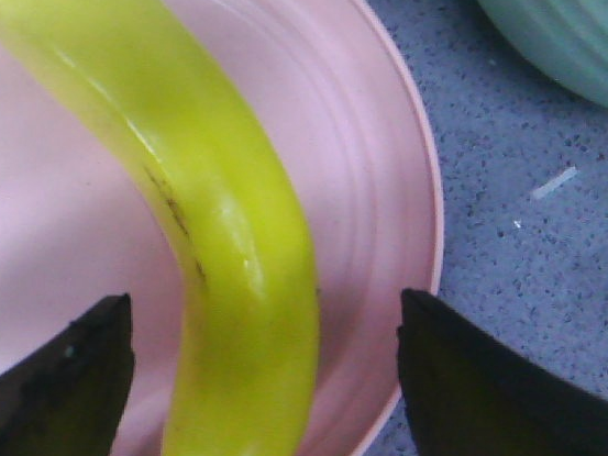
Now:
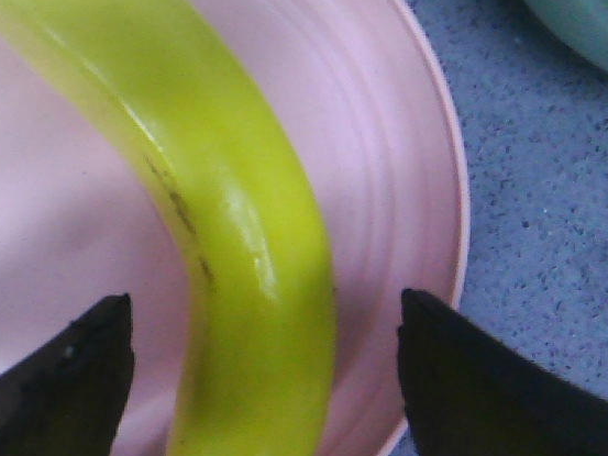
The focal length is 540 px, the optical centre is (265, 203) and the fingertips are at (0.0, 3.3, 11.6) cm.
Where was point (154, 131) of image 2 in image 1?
[153, 144]
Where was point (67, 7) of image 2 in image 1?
[77, 33]
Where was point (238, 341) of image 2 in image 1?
[229, 339]
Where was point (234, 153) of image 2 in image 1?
[226, 164]
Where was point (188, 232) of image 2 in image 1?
[184, 236]
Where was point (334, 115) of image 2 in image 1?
[321, 132]
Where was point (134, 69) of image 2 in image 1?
[136, 87]
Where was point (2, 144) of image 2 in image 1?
[13, 157]
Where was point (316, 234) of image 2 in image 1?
[300, 238]
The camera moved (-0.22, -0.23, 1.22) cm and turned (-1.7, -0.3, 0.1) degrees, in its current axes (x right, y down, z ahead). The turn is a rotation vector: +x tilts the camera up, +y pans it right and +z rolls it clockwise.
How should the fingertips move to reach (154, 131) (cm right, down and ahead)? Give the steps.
Same point in image 1: (153, 144)
Lens distortion: small
Corrected for the turn = (153, 144) rotated by (1.7, 0.3, -0.1) degrees = (155, 128)
Shift in y = 128 − 131 = -3 px, too small to triangulate
Depth by eye ≈ 11.2 cm
Right of the camera = (x − centre x) × depth / focal length = (154 − 265) × 11.2 / 540 = -2.3 cm
Down from the camera = (y − centre y) × depth / focal length = (131 − 203) × 11.2 / 540 = -1.5 cm
From the fingertips = (right, down, depth) − fingertips = (-2.3, -1.5, 11.2) − (0.0, 3.3, 11.6) = (-2.3, -4.8, -0.4) cm
Between the fingers? no
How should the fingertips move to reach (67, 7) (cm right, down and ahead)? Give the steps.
Same point in image 1: (77, 33)
Lens distortion: small, but there's too little parallax to triangulate reliably
Depth by eye ≈ 10.9 cm
Right of the camera = (x − centre x) × depth / focal length = (67 − 265) × 10.9 / 540 = -4.0 cm
Down from the camera = (y − centre y) × depth / focal length = (7 − 203) × 10.9 / 540 = -4.0 cm
From the fingertips = (right, down, depth) − fingertips = (-4.0, -4.0, 10.9) − (0.0, 3.3, 11.6) = (-4.0, -7.3, -0.7) cm
Between the fingers? no
